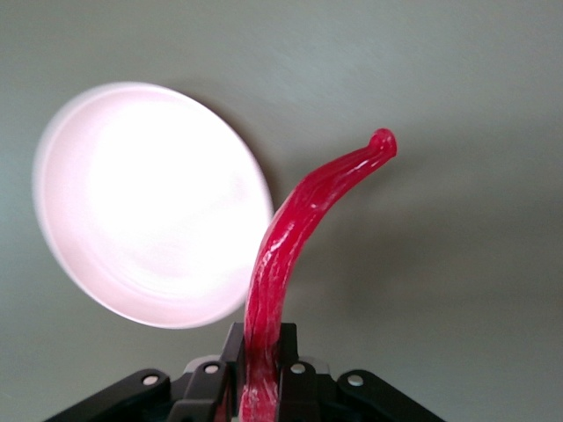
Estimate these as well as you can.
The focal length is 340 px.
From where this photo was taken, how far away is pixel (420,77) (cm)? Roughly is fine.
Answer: 23
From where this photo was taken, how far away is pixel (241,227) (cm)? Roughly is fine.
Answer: 27
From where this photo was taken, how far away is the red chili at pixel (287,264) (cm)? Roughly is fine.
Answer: 14
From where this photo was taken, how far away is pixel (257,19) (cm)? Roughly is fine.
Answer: 24
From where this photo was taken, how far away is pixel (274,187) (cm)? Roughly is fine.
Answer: 27
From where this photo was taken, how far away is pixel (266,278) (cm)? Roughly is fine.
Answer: 14
